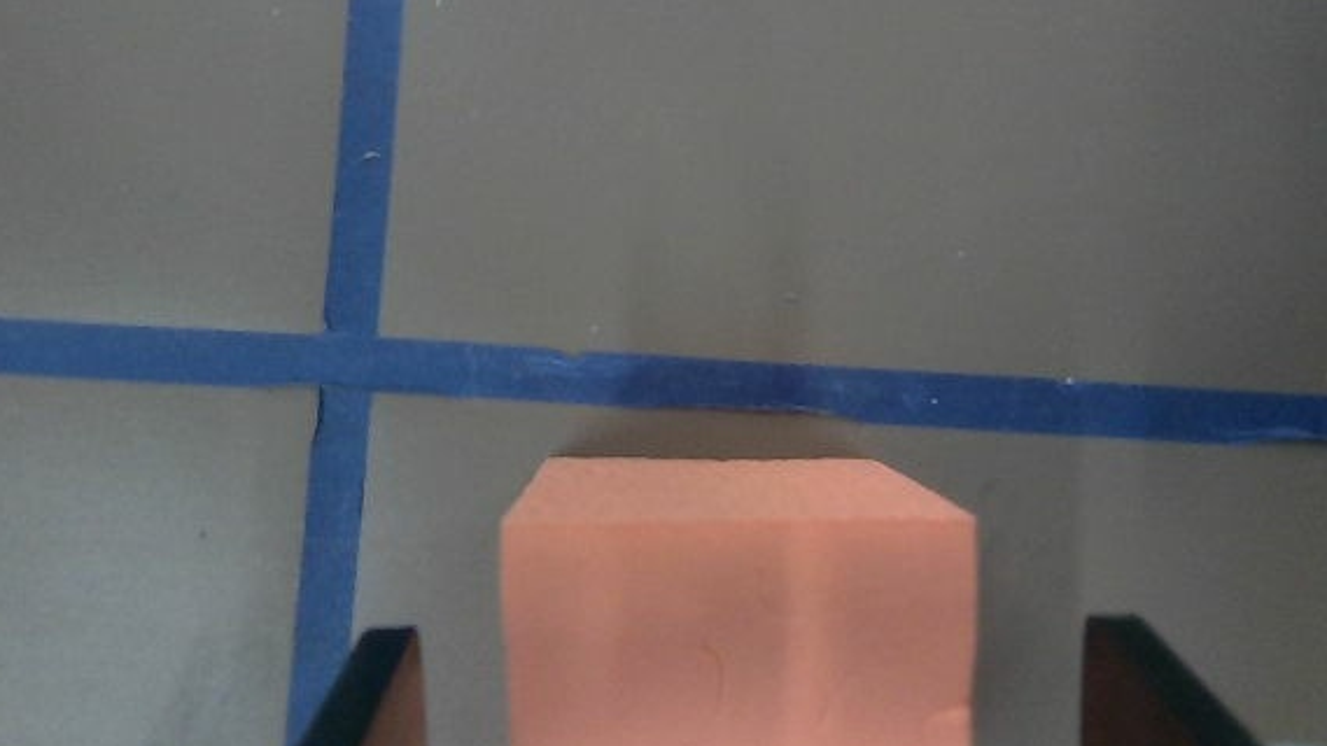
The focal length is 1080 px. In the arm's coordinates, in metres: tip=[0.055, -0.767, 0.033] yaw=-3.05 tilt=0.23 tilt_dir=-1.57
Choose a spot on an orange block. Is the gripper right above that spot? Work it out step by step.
Orange block: at (740, 637)
Where the gripper would land: (745, 646)
Gap right in the image ≈ -0.002 m
Gap up in the image ≈ 0.007 m
Image right, in the arm's axes = (cos(yaw), sin(yaw)) = (cos(-3.05), sin(-3.05)) = (-0.996, -0.091)
Image up, in the arm's axes = (-sin(yaw), cos(yaw)) = (0.091, -0.996)
Move = gap right × image right + gap up × image up = -0.002 × (-0.996, -0.091) + 0.007 × (0.091, -0.996) = (0.003, -0.007) m
New position = tip + move = (0.055, -0.767) + (0.003, -0.007) = (0.058, -0.774) m
Length of the move = √(0.003² + (-0.007)²) = 0.008 m
Lined up (within 0.02 m)? 0.008 < 0.02, so yes
